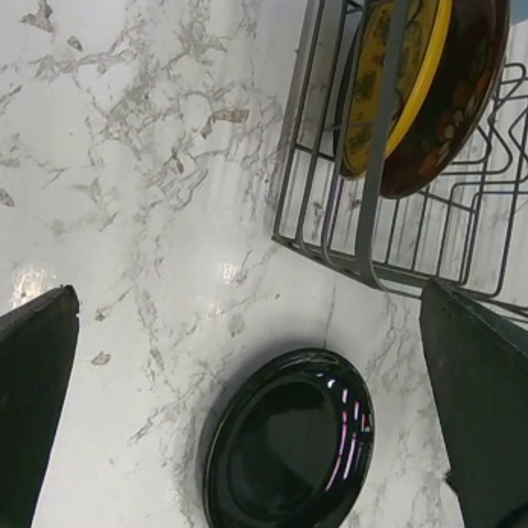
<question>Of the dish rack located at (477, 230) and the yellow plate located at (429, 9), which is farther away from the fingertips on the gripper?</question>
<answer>the dish rack</answer>
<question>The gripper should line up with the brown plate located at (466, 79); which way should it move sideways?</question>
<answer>right</answer>
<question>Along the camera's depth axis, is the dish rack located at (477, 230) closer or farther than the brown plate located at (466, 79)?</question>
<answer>farther</answer>
